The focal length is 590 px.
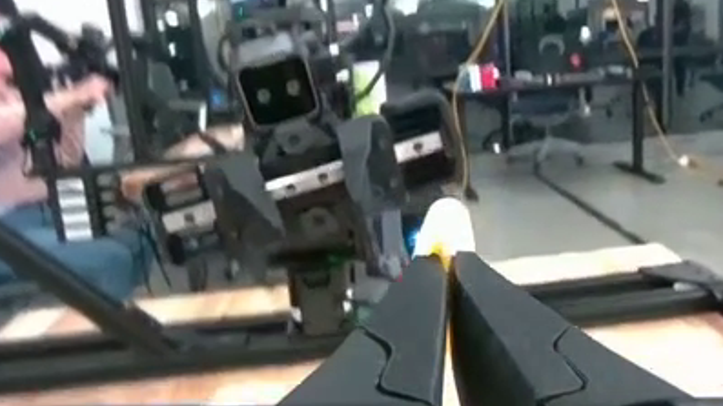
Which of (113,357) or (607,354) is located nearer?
(607,354)

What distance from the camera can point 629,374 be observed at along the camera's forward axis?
6.1 centimetres

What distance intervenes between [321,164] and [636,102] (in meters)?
4.391

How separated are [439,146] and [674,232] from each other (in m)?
3.041

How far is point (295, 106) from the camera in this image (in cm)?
36.2

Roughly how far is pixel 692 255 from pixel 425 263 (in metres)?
2.987

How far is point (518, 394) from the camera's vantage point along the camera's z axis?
6.4cm

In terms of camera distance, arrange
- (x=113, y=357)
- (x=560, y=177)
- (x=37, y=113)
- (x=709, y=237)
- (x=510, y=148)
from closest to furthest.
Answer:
1. (x=113, y=357)
2. (x=37, y=113)
3. (x=709, y=237)
4. (x=560, y=177)
5. (x=510, y=148)

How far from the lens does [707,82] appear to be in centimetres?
445.1

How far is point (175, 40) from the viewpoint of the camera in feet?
12.935

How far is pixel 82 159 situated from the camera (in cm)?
170.8

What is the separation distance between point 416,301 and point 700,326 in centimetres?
51.7

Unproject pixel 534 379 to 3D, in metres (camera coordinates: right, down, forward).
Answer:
(0.018, 0.018, 0.062)

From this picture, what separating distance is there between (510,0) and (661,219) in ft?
6.926

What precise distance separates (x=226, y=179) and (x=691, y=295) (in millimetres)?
435

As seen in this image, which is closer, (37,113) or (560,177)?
(37,113)

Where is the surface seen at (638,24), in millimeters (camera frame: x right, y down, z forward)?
(2147, -1383, 4396)

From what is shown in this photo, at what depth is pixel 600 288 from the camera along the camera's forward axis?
0.564 metres

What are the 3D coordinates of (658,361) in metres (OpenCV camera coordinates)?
(0.236, 0.126, 0.458)

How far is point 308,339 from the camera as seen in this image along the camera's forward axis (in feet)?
1.727

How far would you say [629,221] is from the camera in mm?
3174

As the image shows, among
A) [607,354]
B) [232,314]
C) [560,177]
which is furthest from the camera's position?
[560,177]

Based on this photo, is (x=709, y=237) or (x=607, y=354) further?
(x=709, y=237)
